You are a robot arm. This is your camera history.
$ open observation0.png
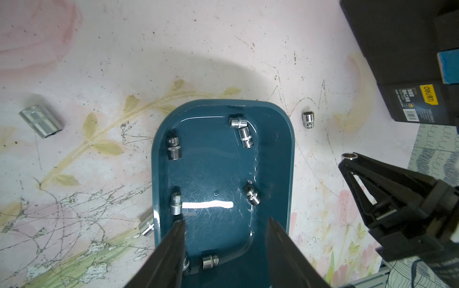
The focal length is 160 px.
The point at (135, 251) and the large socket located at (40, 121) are 172 mm apart.
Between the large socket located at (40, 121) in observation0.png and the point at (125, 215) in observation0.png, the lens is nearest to the large socket located at (40, 121) in observation0.png.
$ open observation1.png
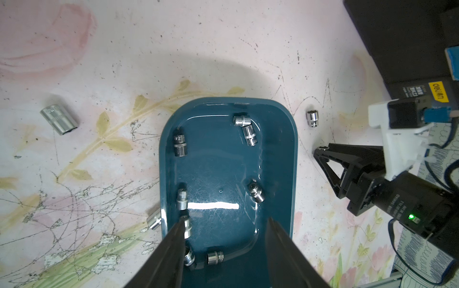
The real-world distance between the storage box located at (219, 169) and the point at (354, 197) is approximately 193 mm.
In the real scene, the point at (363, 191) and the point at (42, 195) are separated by 382 mm, point to point.
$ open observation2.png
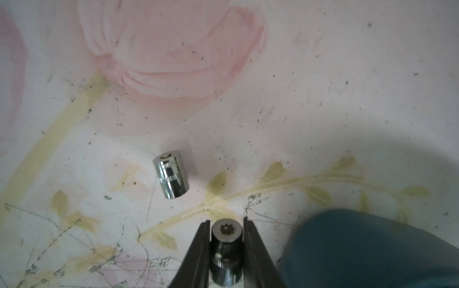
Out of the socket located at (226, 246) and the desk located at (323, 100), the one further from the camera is the desk.
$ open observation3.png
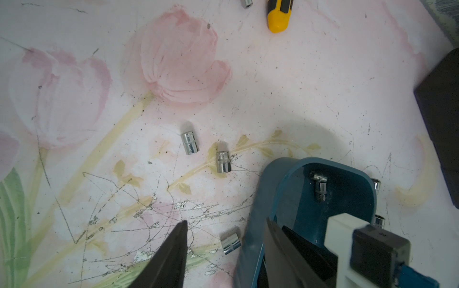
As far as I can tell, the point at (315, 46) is 255 mm from the camera.
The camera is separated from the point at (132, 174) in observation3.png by 199 mm.
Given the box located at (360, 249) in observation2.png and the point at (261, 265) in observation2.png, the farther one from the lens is the box located at (360, 249) in observation2.png.
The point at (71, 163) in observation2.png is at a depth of 113 mm.
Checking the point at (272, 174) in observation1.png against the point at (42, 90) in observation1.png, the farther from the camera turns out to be the point at (272, 174) in observation1.png.
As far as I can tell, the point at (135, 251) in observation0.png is 211 mm from the camera.
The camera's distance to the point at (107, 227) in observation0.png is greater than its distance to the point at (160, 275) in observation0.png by 129 mm.
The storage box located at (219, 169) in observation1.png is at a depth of 243 mm.
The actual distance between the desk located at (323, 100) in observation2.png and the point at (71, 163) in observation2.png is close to 184 mm.
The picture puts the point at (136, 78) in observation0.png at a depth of 183 mm.
